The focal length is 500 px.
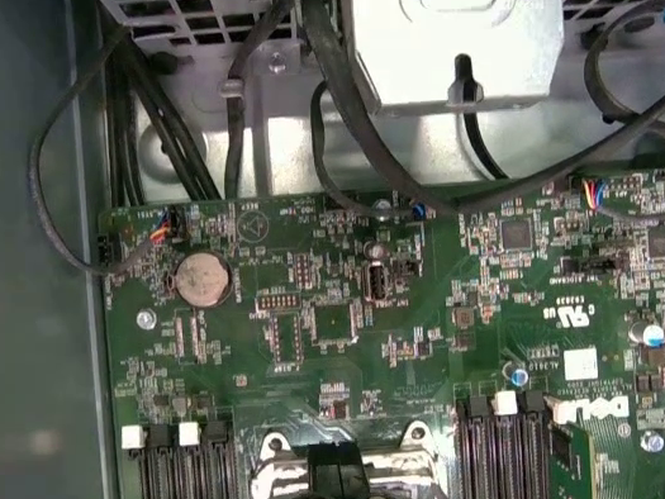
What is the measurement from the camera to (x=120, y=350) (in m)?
0.19

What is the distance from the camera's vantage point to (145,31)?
0.595 feet

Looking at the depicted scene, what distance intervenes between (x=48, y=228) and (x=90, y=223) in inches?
1.37

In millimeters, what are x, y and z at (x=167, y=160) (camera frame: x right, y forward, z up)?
(-69, 207, 37)

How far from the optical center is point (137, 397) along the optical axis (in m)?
0.19

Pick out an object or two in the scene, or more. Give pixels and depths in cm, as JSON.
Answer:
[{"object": "green board", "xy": [346, 314], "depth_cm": 19.6}]

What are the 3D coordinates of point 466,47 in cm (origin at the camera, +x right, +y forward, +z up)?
(3.0, 11.6, 4.6)

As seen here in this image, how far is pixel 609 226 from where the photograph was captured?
0.20m

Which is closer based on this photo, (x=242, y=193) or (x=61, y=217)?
(x=61, y=217)

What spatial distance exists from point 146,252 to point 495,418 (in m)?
0.15

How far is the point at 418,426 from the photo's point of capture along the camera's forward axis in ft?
0.64

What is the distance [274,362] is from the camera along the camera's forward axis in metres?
0.20

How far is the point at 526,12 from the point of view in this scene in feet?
0.38

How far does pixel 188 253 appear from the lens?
0.632 ft

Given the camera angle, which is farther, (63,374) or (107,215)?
(107,215)

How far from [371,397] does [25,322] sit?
0.407 ft

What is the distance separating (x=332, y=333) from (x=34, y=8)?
153 mm

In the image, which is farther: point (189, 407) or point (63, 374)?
point (189, 407)
